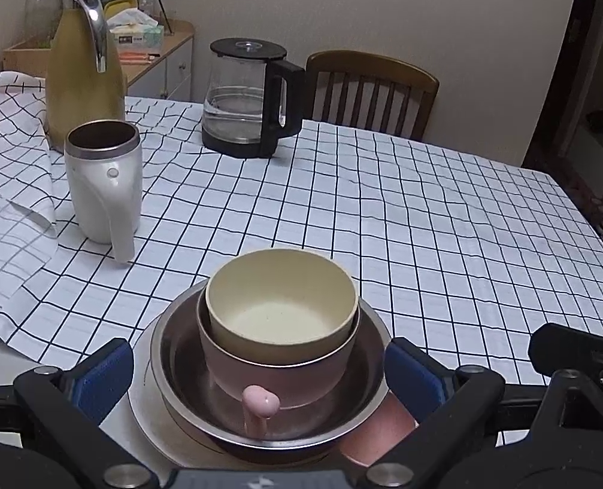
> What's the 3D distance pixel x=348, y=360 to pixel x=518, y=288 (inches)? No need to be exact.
About 14 inches apart.
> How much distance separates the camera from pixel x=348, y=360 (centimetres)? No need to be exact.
Around 36 centimetres.
